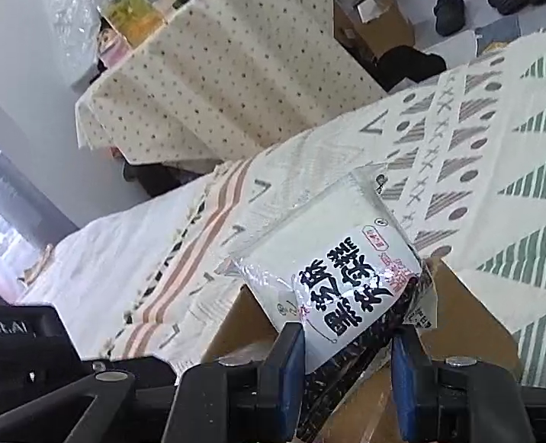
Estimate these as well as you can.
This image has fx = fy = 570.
Compute the depth of the white-and-black snack packet at (335, 269) in camera coordinates. Roughly is fine. Spell it out. Don't guess: give "null" if it isn't shown.
Answer:
Thirteen centimetres
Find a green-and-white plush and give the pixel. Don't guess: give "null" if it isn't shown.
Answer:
null
The box at (456, 315) — depth? Roughly is fine. Spell it out. Don't guess: give "null" if it isn't shown.
Answer:
Twenty-two centimetres
Can you tell me which is farther away, the spot at (19, 200) or the spot at (281, 115)?
Answer:
The spot at (19, 200)
